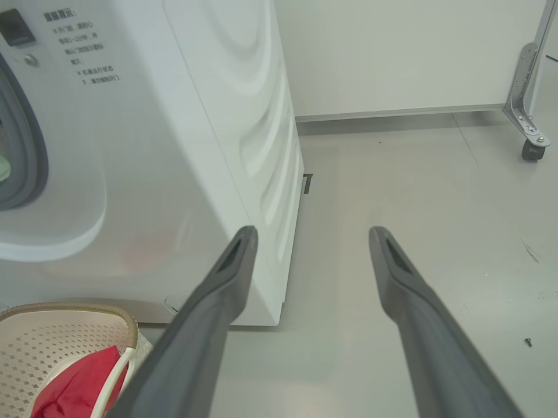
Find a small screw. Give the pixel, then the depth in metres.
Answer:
(528, 342), 0.413 metres

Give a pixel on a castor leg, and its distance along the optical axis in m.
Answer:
(526, 120), 0.748 m

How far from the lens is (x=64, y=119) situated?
0.266 metres

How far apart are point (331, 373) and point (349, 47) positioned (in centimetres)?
78.2

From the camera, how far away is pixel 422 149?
0.845 meters

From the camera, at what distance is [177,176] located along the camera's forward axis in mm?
271

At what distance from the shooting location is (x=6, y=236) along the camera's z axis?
0.409 meters

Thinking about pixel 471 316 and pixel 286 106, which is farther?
pixel 286 106

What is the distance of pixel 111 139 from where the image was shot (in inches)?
9.84

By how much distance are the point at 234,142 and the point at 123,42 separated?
0.165 m

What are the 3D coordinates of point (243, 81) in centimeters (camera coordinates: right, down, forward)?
(-4.9, -17.1, 39.6)

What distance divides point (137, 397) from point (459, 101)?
100.4 cm

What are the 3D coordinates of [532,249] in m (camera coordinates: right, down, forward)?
(0.519, 0.081, 0.532)

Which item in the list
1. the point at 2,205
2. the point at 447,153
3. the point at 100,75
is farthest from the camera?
the point at 447,153

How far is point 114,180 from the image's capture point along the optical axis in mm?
282

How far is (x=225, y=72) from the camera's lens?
1.119 ft

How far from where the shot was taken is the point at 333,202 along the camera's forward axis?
0.749m

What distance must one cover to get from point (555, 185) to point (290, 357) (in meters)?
0.752

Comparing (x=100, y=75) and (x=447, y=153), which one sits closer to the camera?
(x=100, y=75)
